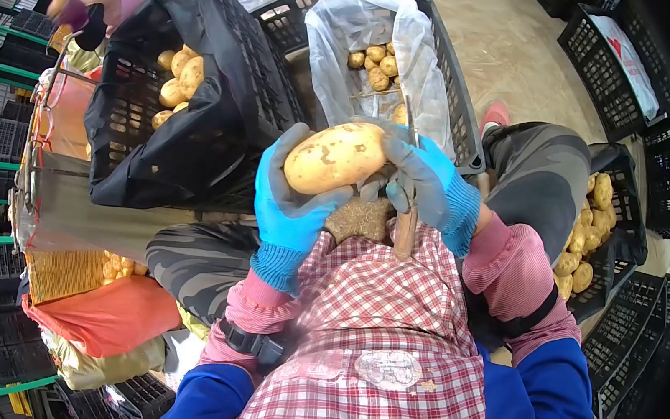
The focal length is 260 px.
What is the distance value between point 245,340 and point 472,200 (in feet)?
1.058

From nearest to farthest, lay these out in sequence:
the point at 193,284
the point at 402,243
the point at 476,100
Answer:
the point at 402,243
the point at 193,284
the point at 476,100

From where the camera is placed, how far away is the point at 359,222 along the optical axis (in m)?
0.759

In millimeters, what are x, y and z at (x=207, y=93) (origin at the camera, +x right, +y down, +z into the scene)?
(-139, -132, 241)

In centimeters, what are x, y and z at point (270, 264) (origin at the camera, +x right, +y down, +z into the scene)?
(-7.2, 6.2, 27.9)

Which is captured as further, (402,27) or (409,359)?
(402,27)

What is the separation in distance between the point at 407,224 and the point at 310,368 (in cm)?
19.6

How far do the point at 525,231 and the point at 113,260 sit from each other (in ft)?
3.899

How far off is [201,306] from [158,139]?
0.986 ft

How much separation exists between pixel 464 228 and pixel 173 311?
1074mm

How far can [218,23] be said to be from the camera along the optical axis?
23.4 cm

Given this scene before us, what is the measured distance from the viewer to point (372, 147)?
240 millimetres

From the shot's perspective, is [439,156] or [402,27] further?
[402,27]

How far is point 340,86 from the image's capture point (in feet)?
2.080

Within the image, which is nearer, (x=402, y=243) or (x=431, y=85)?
(x=402, y=243)

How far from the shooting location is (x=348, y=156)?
23.3 cm

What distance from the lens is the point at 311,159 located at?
23.1 centimetres

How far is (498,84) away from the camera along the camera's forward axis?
663mm

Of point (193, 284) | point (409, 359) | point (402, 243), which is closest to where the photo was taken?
point (409, 359)

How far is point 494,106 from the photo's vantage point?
0.646 m

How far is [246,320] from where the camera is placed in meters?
0.288

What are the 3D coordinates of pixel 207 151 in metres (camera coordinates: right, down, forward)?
(-0.200, -0.093, 0.365)

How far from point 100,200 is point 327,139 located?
379 millimetres
